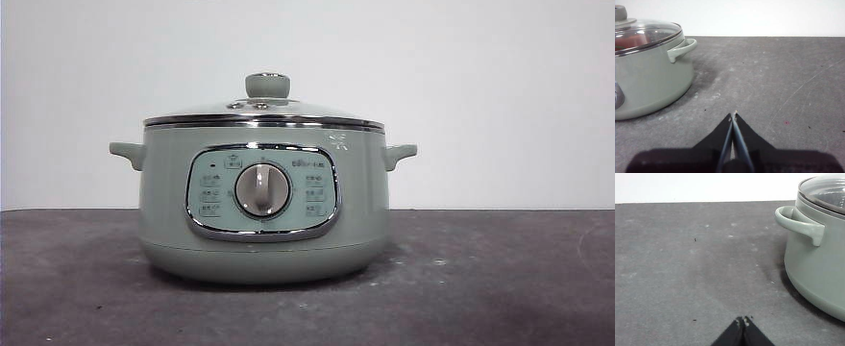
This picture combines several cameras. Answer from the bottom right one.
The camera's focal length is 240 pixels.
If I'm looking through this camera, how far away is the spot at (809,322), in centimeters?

Somewhere near 29 cm.

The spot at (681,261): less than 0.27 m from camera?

no

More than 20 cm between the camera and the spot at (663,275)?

yes

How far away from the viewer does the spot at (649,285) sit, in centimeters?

36 cm or so.

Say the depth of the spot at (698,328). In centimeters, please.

It's 28 cm away.

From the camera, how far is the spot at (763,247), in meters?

The spot at (763,247) sits about 0.48 m away.

